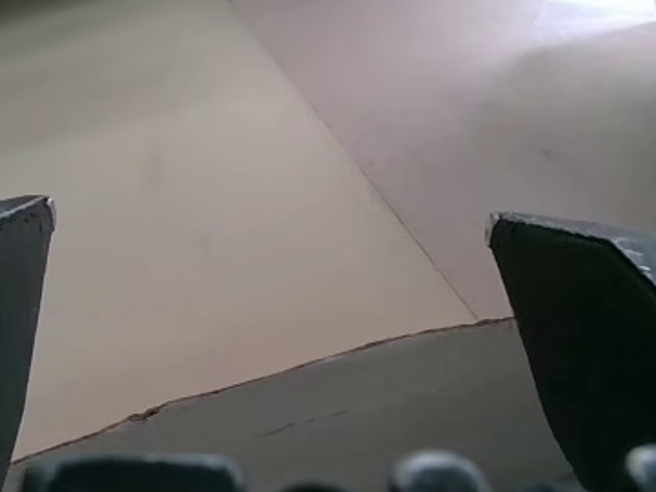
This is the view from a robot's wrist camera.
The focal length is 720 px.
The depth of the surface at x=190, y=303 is 26 centimeters.
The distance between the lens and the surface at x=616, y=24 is 39 centimeters.
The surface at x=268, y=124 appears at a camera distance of 34 centimeters.
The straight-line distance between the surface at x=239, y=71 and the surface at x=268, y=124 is 5 centimeters.
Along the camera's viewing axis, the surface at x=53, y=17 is 41 centimeters out.
